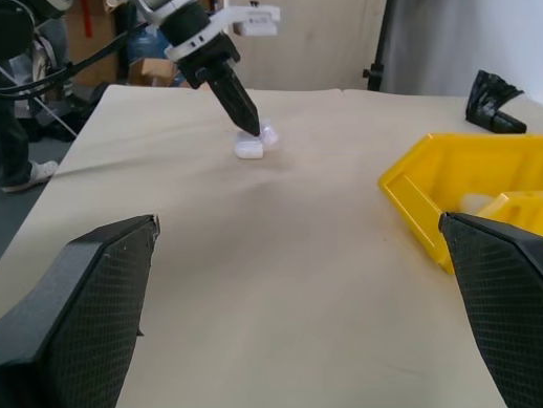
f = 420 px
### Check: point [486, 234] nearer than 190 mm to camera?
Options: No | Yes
Yes

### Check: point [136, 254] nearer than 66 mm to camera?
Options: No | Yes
No

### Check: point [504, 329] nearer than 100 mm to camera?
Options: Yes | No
Yes

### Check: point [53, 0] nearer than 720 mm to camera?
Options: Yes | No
Yes

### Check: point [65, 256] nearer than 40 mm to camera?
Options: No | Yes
No

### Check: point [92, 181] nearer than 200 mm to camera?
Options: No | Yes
No

